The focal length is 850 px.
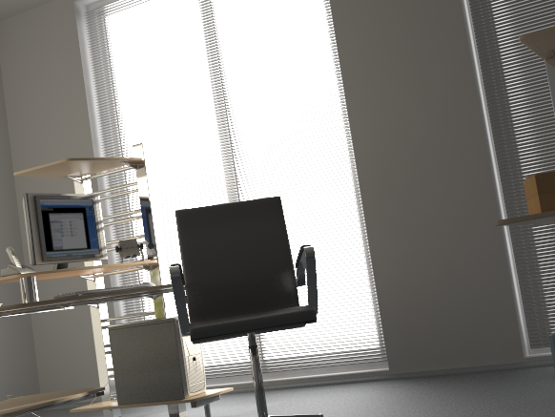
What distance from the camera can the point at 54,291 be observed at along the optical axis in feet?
20.6

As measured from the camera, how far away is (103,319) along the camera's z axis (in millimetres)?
4991

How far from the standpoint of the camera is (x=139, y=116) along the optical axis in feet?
20.2

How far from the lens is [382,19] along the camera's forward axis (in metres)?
5.06

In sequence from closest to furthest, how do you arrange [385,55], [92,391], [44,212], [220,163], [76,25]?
[92,391], [44,212], [385,55], [220,163], [76,25]

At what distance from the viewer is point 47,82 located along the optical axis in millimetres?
6336

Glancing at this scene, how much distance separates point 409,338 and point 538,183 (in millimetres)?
2610

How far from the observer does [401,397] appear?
167 inches

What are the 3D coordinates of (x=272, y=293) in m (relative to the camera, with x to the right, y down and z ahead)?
(-0.02, 0.37, 3.70)

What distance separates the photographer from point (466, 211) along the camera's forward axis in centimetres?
480

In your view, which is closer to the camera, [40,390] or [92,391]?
[92,391]

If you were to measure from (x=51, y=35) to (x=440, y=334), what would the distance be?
361 centimetres

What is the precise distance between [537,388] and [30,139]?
4205 mm

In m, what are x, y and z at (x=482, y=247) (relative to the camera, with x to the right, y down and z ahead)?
(1.15, 0.22, 4.76)

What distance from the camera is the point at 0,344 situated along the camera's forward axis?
609 cm

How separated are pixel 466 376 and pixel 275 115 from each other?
2102mm

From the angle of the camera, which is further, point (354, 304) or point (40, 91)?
point (40, 91)

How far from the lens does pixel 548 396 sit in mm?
3626

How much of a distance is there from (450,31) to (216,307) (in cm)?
225

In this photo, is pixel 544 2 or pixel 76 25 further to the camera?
pixel 76 25

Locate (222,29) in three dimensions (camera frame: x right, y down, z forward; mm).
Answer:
(-369, -1210, 5701)

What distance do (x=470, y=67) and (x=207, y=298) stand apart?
2156 mm

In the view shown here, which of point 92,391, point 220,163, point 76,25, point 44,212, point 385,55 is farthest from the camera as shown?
point 76,25
